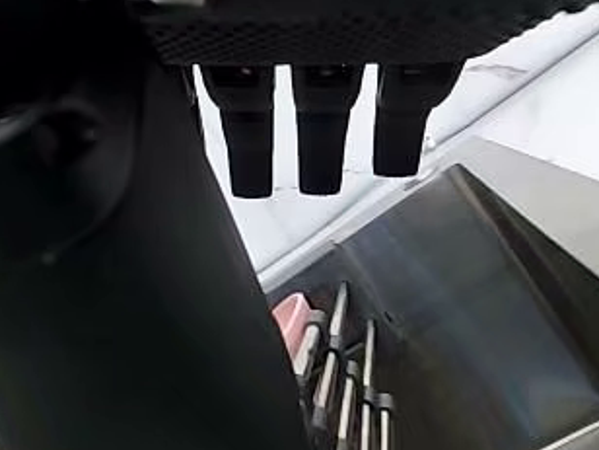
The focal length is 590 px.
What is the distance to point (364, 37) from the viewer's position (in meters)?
0.069

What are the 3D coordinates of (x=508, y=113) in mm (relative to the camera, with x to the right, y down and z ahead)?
(177, -94, 502)

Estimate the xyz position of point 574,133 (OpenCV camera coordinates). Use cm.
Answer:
(21.9, -7.3, 47.3)

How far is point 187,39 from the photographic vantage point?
2.61 inches

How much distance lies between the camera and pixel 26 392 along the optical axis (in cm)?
5.9

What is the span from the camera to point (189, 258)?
0.204 ft

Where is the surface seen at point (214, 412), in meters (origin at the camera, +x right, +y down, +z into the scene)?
(-0.010, 0.022, 0.067)

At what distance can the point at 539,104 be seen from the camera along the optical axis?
0.494 meters

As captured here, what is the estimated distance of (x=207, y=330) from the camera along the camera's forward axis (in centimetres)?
6.5

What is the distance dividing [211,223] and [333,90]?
68 mm

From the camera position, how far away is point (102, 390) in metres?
0.060

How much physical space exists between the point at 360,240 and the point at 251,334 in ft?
1.130

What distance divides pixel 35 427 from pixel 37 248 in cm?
2.1

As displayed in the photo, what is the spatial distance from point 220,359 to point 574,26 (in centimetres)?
51.2

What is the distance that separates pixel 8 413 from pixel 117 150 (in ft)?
0.099

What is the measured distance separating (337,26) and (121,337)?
41 mm

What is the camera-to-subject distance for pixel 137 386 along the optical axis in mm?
61

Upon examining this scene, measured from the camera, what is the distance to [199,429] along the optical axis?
67mm
